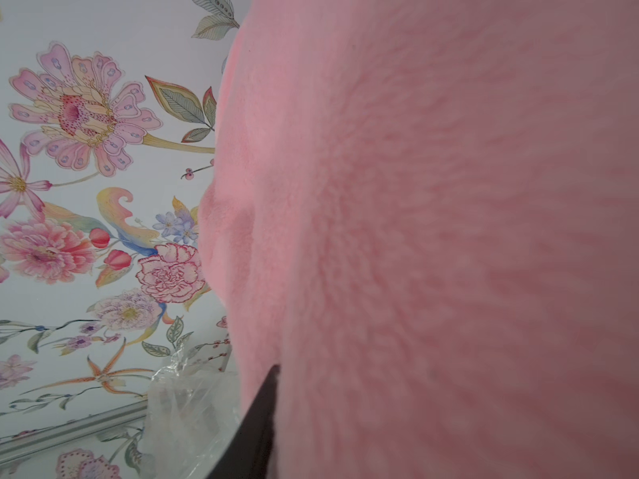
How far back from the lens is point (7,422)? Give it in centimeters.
56.2cm from the camera.

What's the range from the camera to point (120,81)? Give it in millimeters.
That's 328mm.

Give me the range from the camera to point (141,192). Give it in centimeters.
The depth is 42.0cm.

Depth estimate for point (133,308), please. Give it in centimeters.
Close to 54.6cm.

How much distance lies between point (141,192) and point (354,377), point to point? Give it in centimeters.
Around 47.2cm.

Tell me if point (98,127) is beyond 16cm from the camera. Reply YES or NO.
YES

